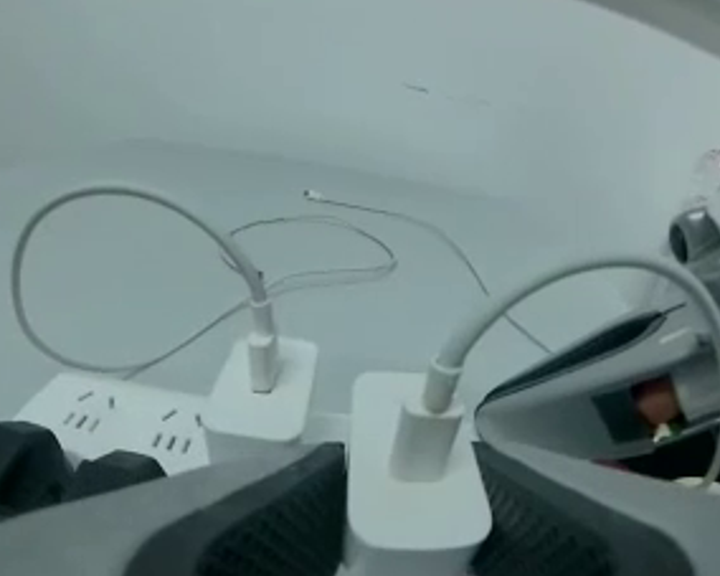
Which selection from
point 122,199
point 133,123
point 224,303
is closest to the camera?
point 224,303

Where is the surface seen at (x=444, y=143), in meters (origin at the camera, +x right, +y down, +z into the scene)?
(0.229, -0.398, 0.983)

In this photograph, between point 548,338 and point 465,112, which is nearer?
point 548,338

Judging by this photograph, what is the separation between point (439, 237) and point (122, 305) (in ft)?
1.347

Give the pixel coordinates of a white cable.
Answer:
[604,265]

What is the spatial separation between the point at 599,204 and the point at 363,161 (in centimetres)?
71.2

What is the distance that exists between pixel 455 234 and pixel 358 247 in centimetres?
18.5

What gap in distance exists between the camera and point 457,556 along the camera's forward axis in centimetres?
7.7

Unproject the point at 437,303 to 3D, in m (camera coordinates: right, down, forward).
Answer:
(0.074, 0.015, 0.360)

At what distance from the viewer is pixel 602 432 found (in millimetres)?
116

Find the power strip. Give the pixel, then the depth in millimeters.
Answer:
[117,419], 149 millimeters

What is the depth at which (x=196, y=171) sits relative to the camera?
2.285 ft

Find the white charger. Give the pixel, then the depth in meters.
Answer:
(414, 485), 0.085 meters

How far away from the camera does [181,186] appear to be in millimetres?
587

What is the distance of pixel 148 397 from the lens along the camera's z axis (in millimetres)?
165

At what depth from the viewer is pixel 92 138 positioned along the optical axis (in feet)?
3.657

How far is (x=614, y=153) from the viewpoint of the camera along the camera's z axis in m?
0.914

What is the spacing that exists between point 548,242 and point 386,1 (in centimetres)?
75.9

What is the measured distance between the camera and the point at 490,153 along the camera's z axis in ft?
3.199

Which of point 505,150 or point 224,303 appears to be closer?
point 224,303
